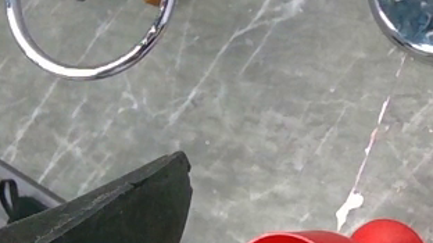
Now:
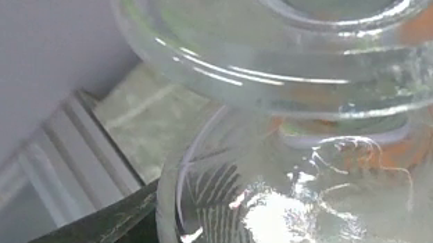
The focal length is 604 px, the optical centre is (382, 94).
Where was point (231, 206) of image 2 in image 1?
moved
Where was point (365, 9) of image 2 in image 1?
out of view
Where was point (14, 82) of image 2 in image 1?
out of view
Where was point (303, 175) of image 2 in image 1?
out of view
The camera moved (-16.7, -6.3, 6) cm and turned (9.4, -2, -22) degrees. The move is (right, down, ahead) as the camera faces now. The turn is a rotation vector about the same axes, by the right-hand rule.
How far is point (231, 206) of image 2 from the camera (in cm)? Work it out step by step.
In image 1: it moved, so can't triangulate
Depth by eye ≈ 9.9 cm
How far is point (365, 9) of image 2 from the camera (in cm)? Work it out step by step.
In image 1: out of view, so can't triangulate
Depth by eye ≈ 8.5 cm
